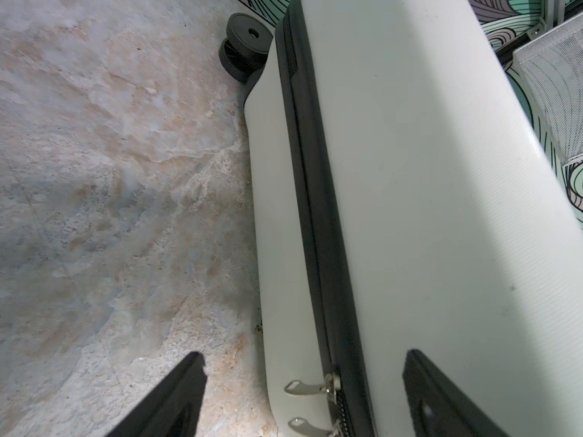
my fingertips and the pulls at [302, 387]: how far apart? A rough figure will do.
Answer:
roughly 8 centimetres
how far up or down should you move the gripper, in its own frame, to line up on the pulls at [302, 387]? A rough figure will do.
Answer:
down 8 centimetres
